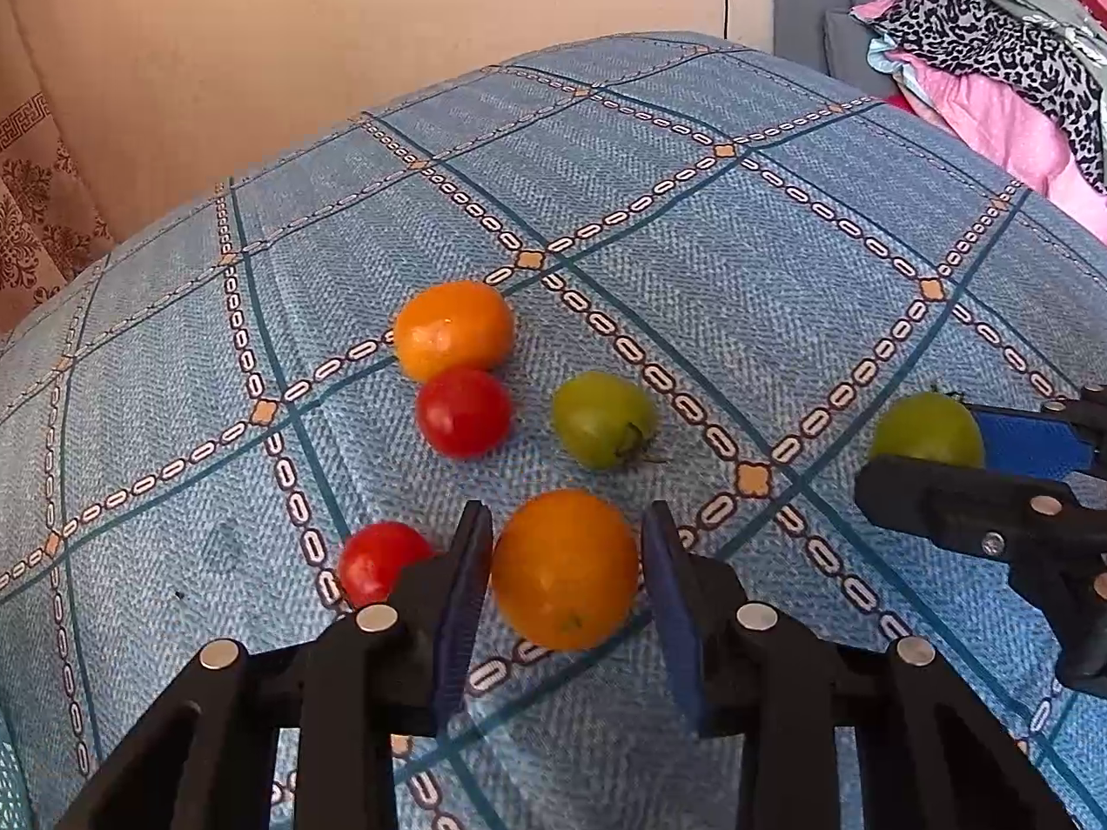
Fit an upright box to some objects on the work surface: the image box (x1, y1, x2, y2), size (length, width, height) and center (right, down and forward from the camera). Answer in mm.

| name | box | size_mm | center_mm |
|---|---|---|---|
| red cherry tomato | [415, 368, 513, 459] | [28, 21, 22] | [-26, 2, 162] |

